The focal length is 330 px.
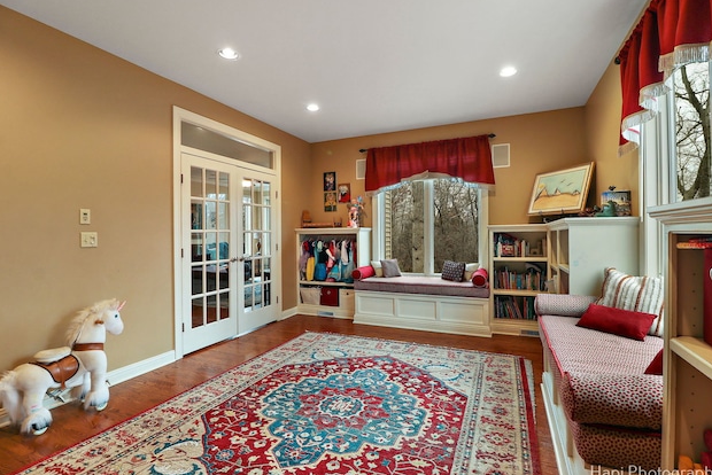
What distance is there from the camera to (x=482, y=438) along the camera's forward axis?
1.82 meters

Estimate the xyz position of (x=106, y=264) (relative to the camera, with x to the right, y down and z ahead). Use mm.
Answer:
(-1939, 210, 2580)

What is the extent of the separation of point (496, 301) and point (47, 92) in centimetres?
443

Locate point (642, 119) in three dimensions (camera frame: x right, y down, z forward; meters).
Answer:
(1.80, -0.74, 2.06)

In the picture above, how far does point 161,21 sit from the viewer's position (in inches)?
88.4

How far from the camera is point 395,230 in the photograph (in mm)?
4867

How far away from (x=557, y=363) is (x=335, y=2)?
2.42m

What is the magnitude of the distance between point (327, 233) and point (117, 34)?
9.88ft

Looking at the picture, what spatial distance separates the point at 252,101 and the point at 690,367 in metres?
3.82

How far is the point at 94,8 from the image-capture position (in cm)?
212

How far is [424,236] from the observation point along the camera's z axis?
466 centimetres

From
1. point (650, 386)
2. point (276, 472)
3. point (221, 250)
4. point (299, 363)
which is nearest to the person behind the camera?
point (650, 386)

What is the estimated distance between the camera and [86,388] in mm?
2316

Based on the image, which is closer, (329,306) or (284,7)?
(284,7)

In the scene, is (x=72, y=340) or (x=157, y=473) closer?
(x=157, y=473)

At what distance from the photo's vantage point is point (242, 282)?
387cm

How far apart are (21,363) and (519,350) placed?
3898 mm

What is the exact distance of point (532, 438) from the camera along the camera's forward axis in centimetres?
181

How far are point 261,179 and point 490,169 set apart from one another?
2890 millimetres

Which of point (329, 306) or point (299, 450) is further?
point (329, 306)

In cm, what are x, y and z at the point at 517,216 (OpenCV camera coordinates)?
(201, -26, 410)

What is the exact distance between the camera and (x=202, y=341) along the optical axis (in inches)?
132

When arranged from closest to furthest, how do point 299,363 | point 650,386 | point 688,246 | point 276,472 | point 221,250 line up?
point 688,246 → point 650,386 → point 276,472 → point 299,363 → point 221,250
